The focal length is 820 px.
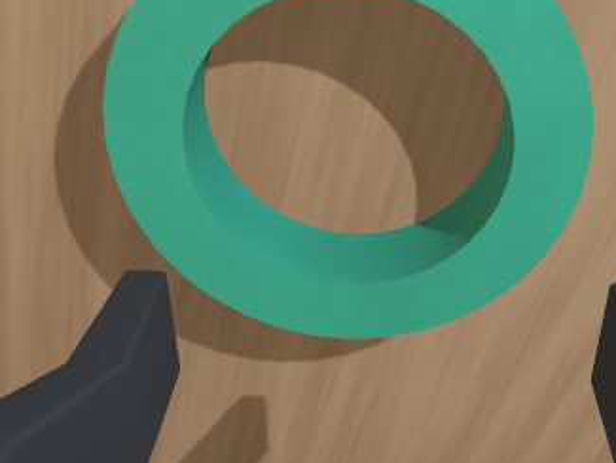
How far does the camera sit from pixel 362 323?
0.216m

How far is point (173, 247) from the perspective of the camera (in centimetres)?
20.9

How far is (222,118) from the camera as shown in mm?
215

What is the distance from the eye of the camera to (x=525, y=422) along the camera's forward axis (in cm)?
26.2

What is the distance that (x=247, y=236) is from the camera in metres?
0.211

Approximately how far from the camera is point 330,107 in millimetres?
210

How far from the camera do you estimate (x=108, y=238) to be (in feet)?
0.784

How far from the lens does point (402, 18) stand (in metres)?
0.195

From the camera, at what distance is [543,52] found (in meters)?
0.172
